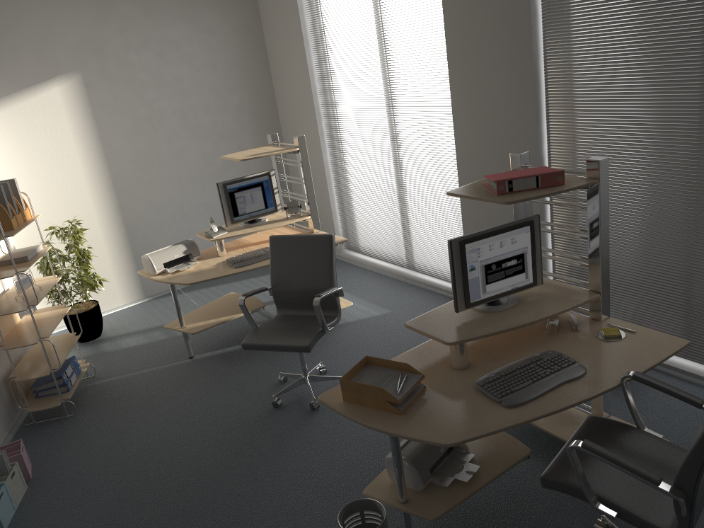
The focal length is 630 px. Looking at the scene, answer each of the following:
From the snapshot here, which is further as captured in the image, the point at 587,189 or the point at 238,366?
the point at 238,366

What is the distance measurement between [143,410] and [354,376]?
2240mm

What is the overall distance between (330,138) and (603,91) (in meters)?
3.17

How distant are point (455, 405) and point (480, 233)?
0.83 meters

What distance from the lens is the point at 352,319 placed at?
5.39m

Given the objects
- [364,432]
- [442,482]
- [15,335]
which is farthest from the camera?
[15,335]

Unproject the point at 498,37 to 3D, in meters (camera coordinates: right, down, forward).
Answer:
(0.99, -1.53, 4.22)

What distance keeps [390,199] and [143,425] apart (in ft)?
9.77

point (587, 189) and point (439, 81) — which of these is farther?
point (439, 81)

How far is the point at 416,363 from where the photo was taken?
307cm

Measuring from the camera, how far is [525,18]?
401cm

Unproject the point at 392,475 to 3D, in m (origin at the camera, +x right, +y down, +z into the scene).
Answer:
(0.19, 0.99, 2.93)

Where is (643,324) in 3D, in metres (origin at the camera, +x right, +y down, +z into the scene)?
(1.90, 0.39, 4.08)

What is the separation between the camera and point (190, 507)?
135 inches

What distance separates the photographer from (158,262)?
4959 mm

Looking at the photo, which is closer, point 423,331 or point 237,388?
point 423,331

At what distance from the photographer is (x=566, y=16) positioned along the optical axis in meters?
3.84

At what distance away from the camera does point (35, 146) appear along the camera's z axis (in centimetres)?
573

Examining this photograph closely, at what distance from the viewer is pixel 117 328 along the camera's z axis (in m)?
5.98

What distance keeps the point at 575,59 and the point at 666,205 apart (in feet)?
3.45

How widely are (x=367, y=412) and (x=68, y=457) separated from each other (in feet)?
7.88

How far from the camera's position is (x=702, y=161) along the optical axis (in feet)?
11.3

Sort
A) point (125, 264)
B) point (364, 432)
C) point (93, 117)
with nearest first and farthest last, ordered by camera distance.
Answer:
point (364, 432), point (93, 117), point (125, 264)
